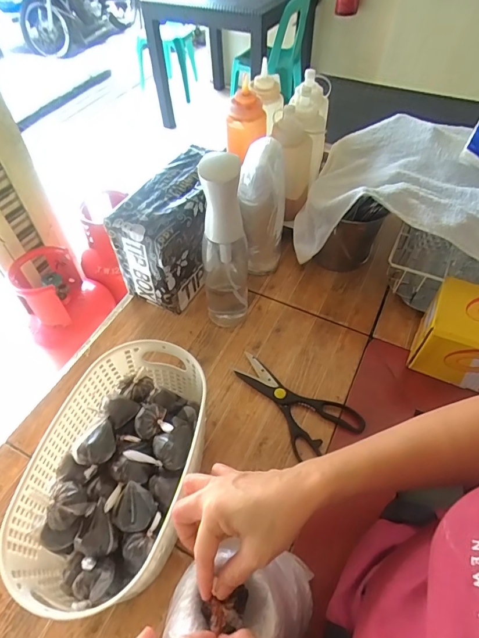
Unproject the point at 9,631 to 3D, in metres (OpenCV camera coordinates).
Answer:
(-0.242, 0.330, 0.412)

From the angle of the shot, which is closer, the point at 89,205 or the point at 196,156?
the point at 196,156

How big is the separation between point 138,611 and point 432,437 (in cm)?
36.0

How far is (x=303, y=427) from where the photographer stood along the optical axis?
53.9 cm

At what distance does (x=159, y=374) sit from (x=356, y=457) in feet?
0.978

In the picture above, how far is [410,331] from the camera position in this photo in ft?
2.135

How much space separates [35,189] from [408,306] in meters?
1.263

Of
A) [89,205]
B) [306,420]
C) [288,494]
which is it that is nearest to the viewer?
[288,494]

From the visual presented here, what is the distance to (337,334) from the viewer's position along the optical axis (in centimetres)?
65.0

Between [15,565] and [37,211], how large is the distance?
1258 millimetres

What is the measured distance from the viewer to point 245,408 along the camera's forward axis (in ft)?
1.872

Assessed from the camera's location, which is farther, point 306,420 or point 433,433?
point 306,420

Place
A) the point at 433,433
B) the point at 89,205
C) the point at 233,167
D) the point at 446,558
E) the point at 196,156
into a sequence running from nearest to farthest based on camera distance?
the point at 446,558, the point at 433,433, the point at 233,167, the point at 196,156, the point at 89,205

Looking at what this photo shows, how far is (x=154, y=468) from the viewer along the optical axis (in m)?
0.444

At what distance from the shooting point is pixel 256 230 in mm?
653

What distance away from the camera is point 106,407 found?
471 millimetres

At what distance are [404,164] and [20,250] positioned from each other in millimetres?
1202

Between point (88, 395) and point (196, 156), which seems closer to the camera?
point (88, 395)

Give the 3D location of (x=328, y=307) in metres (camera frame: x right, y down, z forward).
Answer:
(0.157, -0.020, 0.689)

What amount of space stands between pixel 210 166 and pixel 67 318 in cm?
96.3

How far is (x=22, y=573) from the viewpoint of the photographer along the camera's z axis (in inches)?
14.25

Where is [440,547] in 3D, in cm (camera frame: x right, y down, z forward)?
(11.9, 13.5, 23.2)

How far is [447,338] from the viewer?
1.707ft
